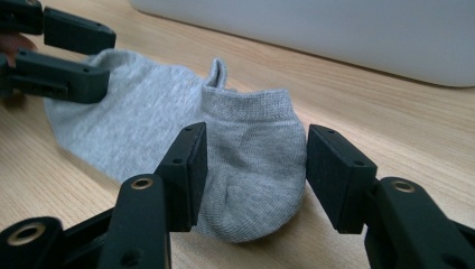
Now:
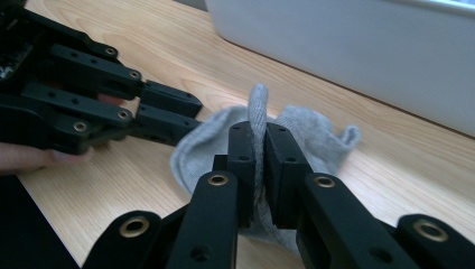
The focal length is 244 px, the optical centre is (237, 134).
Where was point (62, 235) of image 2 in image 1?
out of view
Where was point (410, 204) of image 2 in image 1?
hidden
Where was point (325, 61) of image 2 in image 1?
[218, 10]
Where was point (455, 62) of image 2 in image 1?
out of view
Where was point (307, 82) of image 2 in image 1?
[210, 37]
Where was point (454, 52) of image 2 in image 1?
out of view
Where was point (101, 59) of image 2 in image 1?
out of view
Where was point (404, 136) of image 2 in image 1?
[295, 72]
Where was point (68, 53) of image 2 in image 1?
out of view
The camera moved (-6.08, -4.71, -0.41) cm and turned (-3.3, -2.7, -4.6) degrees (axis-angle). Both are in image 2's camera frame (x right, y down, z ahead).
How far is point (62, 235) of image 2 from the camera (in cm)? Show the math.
Same point in image 1: out of view, so can't triangulate
Depth by eye ≈ 15.3 cm
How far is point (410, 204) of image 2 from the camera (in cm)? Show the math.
Same point in image 1: hidden, so can't triangulate
Depth by eye ≈ 13.6 cm
